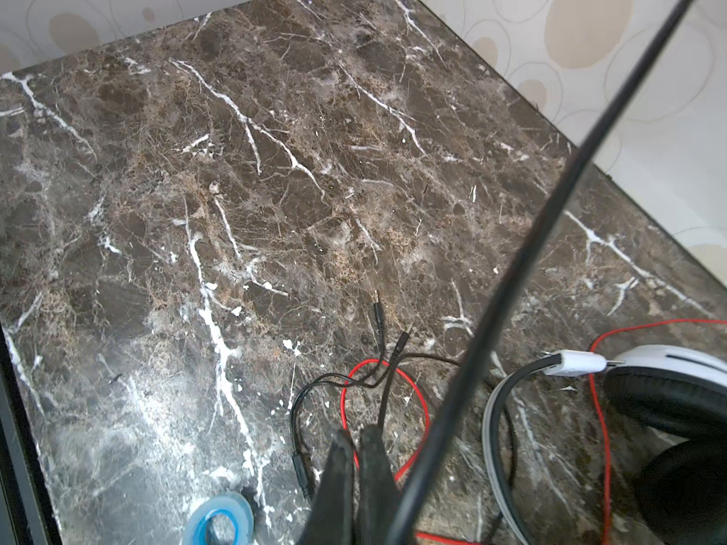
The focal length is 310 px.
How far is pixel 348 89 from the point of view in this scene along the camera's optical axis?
45.1 cm

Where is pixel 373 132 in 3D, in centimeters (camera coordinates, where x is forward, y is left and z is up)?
(42.6, -1.4, 18.4)

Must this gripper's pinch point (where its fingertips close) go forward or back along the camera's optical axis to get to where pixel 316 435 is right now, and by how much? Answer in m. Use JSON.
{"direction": "forward", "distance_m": 0.188}

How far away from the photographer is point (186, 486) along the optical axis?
258mm

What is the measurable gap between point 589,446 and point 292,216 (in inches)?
15.13

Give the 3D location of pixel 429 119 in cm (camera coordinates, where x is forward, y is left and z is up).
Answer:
(44.6, -9.6, 21.0)

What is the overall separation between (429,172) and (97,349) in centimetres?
41.3

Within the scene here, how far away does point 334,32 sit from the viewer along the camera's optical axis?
49.4 centimetres

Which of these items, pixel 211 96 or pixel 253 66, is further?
pixel 253 66

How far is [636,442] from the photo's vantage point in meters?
0.316

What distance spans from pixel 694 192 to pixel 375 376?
476 mm

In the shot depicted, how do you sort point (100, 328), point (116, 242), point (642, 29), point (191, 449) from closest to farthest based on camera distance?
point (191, 449) → point (100, 328) → point (116, 242) → point (642, 29)

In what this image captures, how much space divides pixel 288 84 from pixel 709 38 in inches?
19.63

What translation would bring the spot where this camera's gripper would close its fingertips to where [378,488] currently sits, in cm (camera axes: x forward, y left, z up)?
(-2.6, -0.6, 0.5)

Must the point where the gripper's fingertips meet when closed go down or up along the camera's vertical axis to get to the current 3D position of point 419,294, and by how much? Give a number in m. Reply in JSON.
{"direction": "up", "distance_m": 0.027}

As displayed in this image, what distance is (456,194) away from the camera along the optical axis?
0.402 meters

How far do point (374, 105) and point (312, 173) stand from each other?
14.7 cm

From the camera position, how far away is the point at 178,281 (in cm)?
31.9

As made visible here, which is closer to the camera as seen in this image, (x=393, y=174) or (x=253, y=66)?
(x=393, y=174)

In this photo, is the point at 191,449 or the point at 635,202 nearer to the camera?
the point at 191,449

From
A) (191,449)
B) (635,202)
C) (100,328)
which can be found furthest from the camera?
(635,202)

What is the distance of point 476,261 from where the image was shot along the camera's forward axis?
1.212 ft

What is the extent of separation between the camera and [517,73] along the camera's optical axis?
511 mm

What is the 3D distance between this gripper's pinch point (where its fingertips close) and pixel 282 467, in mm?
219

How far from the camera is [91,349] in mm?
287

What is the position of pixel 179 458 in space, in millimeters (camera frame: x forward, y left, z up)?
(264, 161, -151)

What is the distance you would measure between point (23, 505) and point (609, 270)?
62.2 centimetres
